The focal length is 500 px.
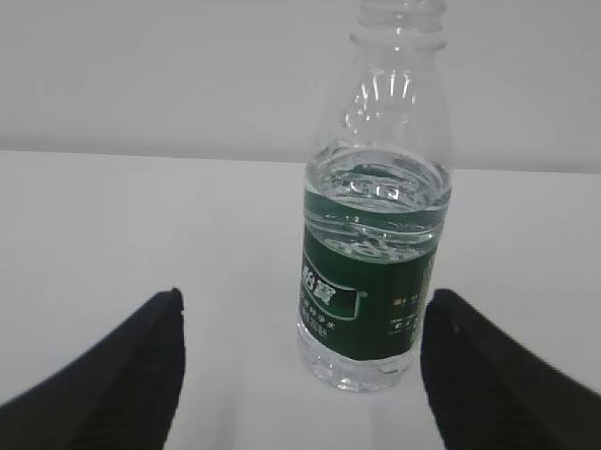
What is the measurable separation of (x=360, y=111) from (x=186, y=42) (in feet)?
0.501

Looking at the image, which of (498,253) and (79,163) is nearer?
(498,253)

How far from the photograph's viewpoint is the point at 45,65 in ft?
1.324

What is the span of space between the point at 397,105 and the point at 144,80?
21.1cm

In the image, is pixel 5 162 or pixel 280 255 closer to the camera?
pixel 280 255

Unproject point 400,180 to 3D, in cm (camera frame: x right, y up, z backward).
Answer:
(3.7, 1.6, -18.5)

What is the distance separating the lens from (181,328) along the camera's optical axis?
11.9cm

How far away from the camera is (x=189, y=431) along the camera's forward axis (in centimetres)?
21.9

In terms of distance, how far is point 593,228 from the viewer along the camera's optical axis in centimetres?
36.1

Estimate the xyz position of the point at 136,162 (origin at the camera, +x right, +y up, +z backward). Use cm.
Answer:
(-13.9, 5.3, -42.2)

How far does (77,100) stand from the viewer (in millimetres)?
421

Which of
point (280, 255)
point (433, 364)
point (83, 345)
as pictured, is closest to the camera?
point (433, 364)

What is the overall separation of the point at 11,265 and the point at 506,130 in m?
0.389

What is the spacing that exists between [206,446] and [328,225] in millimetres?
107

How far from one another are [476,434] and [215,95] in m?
0.372

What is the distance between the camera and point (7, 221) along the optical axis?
344 millimetres

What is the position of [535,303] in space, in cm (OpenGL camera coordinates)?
(13.7, -4.6, -29.3)

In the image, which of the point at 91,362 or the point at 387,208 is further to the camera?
the point at 387,208

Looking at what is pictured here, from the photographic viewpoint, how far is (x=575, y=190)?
0.409m

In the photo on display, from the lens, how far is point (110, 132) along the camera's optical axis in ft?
1.437

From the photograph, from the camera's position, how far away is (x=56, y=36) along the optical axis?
0.389m

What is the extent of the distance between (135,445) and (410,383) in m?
0.177

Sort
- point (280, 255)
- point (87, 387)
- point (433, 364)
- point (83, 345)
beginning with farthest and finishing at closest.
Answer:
point (280, 255), point (83, 345), point (433, 364), point (87, 387)
